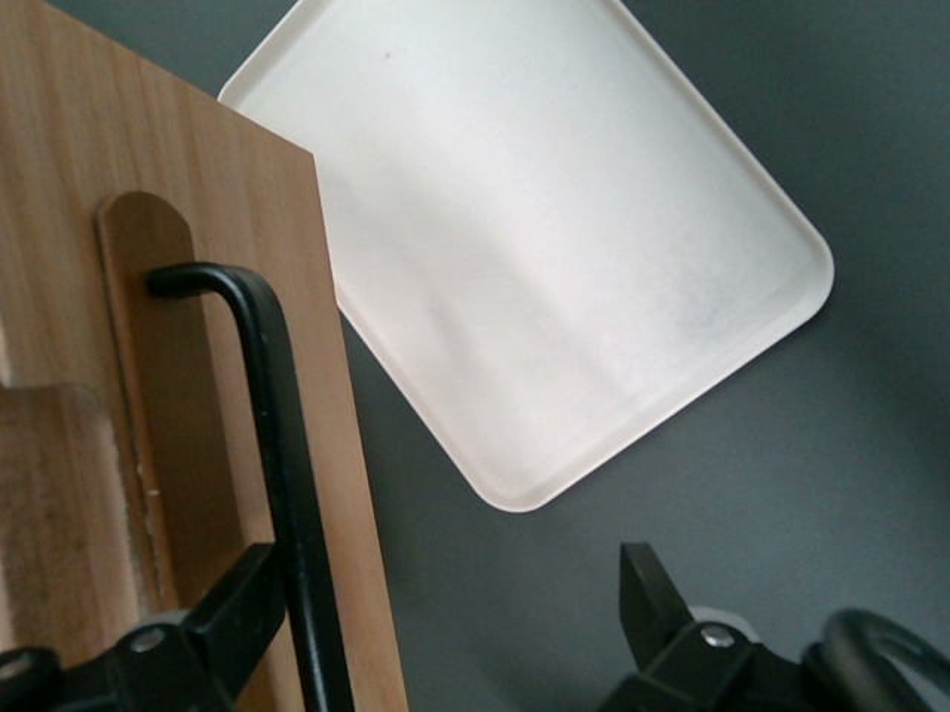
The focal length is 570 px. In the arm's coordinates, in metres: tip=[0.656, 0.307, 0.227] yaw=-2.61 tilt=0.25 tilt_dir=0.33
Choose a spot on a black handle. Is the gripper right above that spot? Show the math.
Black handle: pixel (284, 445)
Going straight down, the gripper lands at: (557, 406)
Error right in the picture ≈ -0.033 m
Error up in the picture ≈ 0.033 m (measured in the arm's xy plane; from this camera angle, the point appears below the landing spot)
Picture right, in the arm's axes = (cos(yaw), sin(yaw)) = (cos(-2.61), sin(-2.61)) = (-0.862, -0.507)
Picture up, in the arm's axes = (-sin(yaw), cos(yaw)) = (0.507, -0.862)
Move = error right × picture right + error up × picture up = -0.033 × (-0.862, -0.507) + 0.033 × (0.507, -0.862) = (0.045, -0.012) m
Goal = tip + move = (0.656, 0.307) + (0.045, -0.012) = (0.701, 0.295) m
Distance to move = √(0.045² + (-0.012)²) = 0.047 m
Lined up (within 0.02 m)? 0.047 ≥ 0.02, so no
